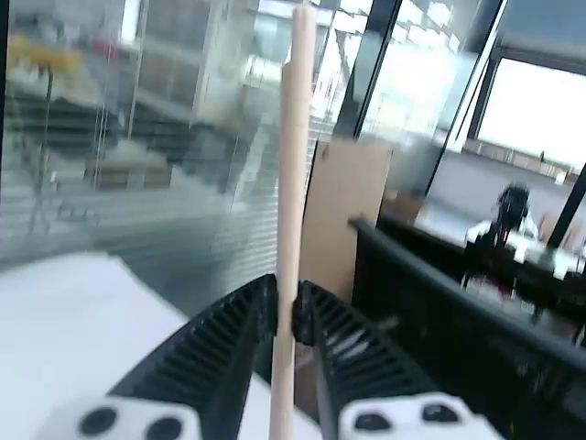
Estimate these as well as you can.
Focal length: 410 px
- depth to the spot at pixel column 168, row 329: 56.5 centimeters
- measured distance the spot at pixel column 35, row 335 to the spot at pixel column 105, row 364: 9.5 centimeters
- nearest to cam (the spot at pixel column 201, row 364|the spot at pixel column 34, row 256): the spot at pixel column 201, row 364
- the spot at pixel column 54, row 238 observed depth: 68.2 centimeters
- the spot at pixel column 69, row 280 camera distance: 60.6 centimeters
